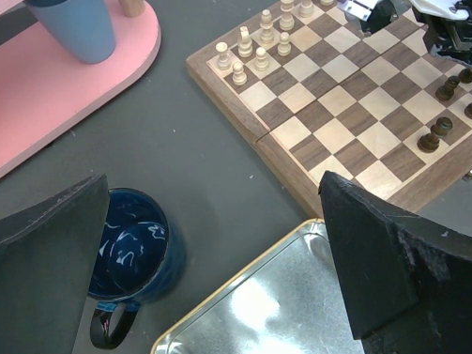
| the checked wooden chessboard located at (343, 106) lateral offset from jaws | right 0.136 m |
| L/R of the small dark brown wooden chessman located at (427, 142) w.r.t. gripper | right |
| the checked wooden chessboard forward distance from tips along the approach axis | 0.189 m |
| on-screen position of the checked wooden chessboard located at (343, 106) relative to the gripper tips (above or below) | above |
